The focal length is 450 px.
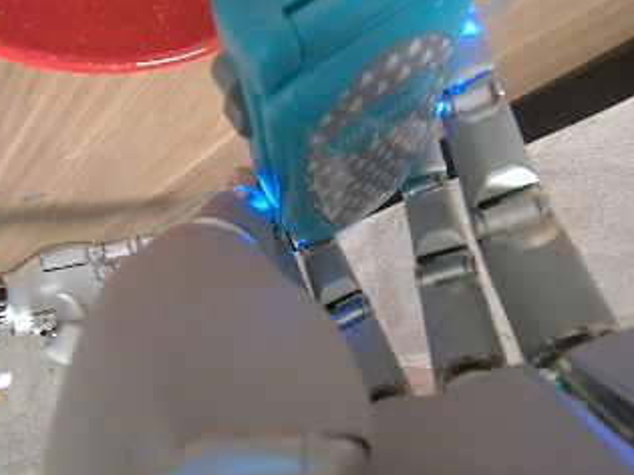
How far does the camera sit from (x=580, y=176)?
0.52 metres

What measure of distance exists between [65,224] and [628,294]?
2.112 feet

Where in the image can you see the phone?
(351, 67)

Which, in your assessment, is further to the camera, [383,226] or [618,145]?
[383,226]

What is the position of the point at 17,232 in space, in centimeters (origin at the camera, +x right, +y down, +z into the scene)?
(-36.9, -0.6, 51.2)

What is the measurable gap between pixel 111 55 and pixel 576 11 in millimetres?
387

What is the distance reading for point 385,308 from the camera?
667mm

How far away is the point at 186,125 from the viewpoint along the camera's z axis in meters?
0.39

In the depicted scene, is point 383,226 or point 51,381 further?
point 51,381

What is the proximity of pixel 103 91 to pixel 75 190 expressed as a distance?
0.18 metres

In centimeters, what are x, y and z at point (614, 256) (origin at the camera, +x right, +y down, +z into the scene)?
(30.7, 2.2, 50.6)

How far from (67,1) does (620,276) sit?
0.54 meters

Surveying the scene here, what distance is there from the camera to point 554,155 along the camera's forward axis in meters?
0.54

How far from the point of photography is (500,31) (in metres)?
0.41

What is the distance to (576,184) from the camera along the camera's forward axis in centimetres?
52.6

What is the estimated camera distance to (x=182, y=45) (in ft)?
0.67

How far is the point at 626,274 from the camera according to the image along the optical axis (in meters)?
0.50

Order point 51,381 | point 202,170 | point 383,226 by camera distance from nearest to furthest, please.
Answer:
point 202,170, point 383,226, point 51,381
